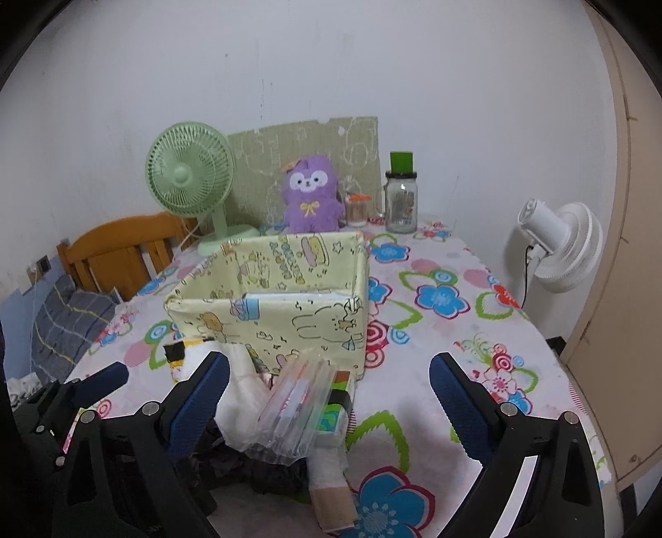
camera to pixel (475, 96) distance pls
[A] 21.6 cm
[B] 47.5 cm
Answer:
[B]
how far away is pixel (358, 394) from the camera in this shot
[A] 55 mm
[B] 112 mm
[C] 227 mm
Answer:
[C]
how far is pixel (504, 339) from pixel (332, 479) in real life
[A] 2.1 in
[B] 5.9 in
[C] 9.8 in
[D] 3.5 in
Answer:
[C]
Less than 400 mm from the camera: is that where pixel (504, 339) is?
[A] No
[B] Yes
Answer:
[B]
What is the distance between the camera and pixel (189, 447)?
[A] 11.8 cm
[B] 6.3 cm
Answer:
[B]
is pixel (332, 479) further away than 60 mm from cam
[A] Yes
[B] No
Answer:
[A]
